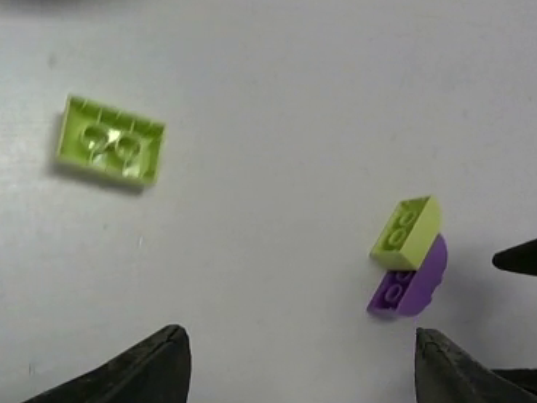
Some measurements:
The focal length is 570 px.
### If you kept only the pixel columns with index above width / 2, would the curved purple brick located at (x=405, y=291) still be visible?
yes

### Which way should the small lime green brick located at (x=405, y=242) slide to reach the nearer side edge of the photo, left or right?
right

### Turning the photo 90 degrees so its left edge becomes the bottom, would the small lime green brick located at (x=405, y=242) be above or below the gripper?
above

